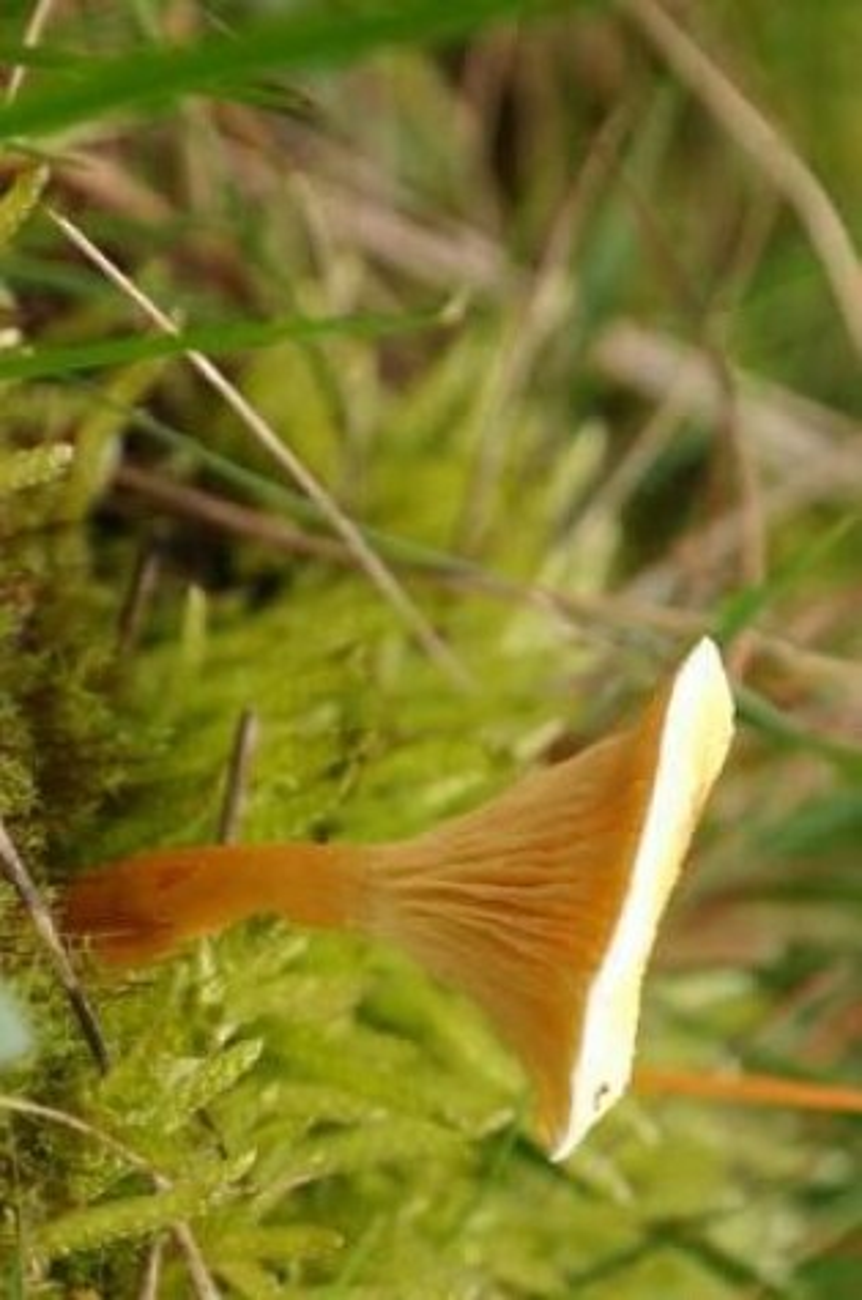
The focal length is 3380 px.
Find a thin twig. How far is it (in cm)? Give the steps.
Pixel: (280, 455)
Endpoints: (50, 209), (466, 685)
Apparent size = √((466 - 50)² + (685 - 209)²) = 632 px
Real size ≈ 5.0 cm
Depth = focal length · real size / apparent size = 3380 · 5.0 / 632 = 26.7 cm
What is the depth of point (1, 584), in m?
0.246
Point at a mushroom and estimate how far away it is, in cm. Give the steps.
Pixel: (488, 893)
Endpoints: (72, 931), (680, 866)
Apparent size = √((680 - 72)² + (931 - 866)²) = 611 px
Real size ≈ 3.9 cm
Depth = focal length · real size / apparent size = 3380 · 3.9 / 611 = 21.6 cm
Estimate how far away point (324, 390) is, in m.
0.300
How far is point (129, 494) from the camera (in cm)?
28.2
